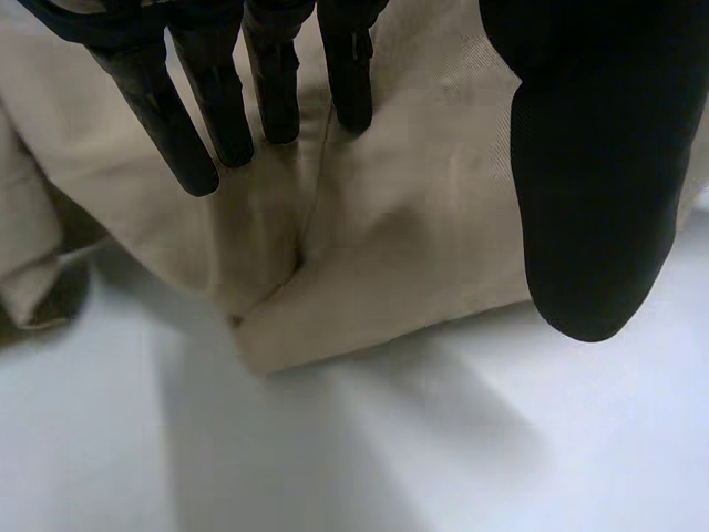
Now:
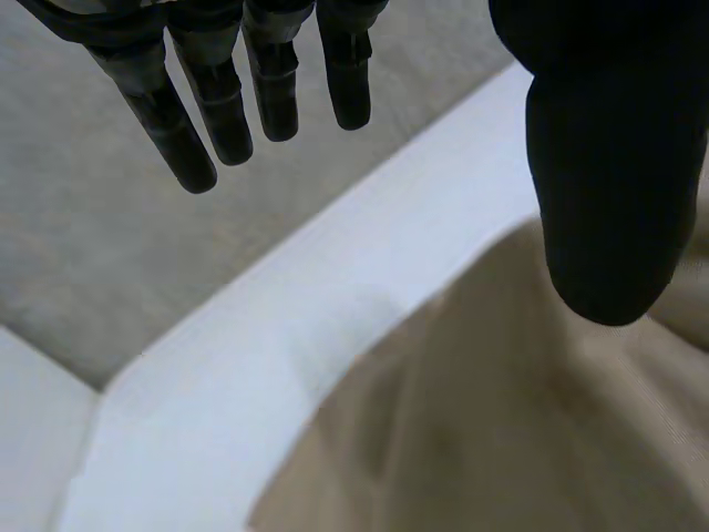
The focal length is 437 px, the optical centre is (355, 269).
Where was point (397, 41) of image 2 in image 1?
out of view
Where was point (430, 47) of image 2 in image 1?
out of view
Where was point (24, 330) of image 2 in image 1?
out of view
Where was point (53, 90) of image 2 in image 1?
out of view
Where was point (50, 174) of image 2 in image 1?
out of view
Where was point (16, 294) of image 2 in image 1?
out of view
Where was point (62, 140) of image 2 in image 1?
out of view
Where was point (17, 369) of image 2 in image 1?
out of view
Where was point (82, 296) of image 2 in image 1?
out of view
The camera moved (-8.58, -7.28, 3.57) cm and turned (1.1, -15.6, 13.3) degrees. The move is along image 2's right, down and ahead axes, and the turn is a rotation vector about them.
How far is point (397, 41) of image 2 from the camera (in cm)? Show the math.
Same point in image 1: out of view, so can't triangulate
Estimated depth ≈ 57.2 cm
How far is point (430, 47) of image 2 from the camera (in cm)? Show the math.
Same point in image 1: out of view, so can't triangulate
Estimated depth ≈ 59.0 cm
